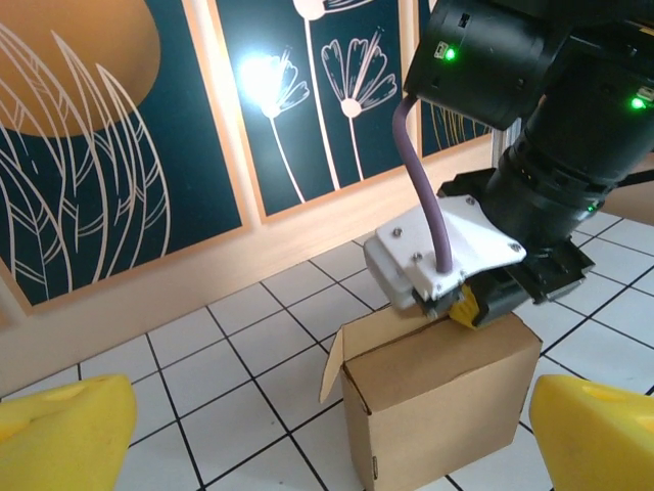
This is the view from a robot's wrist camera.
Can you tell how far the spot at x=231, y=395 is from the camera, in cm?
50 cm

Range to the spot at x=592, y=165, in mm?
198 mm

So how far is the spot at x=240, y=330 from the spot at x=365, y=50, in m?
0.49 m

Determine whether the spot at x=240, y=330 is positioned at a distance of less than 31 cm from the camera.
no

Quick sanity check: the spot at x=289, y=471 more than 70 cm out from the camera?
no

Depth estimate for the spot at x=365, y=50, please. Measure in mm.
663 mm

